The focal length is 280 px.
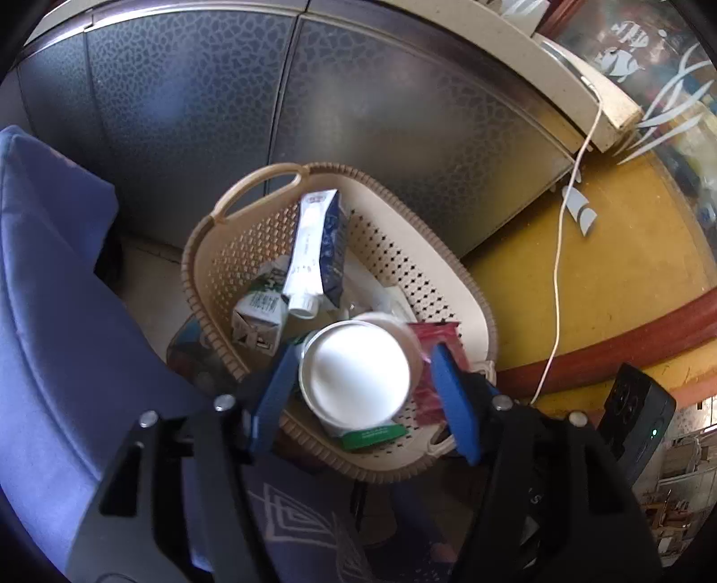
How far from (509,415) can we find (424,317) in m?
0.28

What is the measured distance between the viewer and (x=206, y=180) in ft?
1.31

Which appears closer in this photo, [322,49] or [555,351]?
[322,49]

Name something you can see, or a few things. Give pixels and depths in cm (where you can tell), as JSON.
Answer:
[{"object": "pink-and-white paper cup", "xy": [356, 374]}, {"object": "white cable", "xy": [556, 269]}, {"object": "small green-print carton", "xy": [260, 309], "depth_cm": 23.5}, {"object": "blue-and-white carton", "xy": [320, 244], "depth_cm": 26.1}, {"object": "beige plastic basket", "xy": [394, 251], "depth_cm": 32.4}]

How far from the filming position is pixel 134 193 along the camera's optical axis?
0.44 metres

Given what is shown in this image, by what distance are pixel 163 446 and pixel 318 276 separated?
204mm

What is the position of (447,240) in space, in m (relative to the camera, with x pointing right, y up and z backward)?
(0.145, 0.076, -0.449)

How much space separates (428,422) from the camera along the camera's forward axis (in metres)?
0.23

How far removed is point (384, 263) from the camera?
34.2cm

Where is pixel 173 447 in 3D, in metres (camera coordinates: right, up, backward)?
(-0.059, -0.050, -0.060)

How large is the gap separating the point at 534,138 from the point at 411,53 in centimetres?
17.0

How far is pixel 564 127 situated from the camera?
8.49 inches

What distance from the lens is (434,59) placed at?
0.20 m

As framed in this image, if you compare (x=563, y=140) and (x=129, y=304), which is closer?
(x=563, y=140)

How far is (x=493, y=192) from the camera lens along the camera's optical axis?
33.7 centimetres

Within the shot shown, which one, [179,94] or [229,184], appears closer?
[179,94]

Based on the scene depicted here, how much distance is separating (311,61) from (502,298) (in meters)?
0.41

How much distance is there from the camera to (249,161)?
357 millimetres
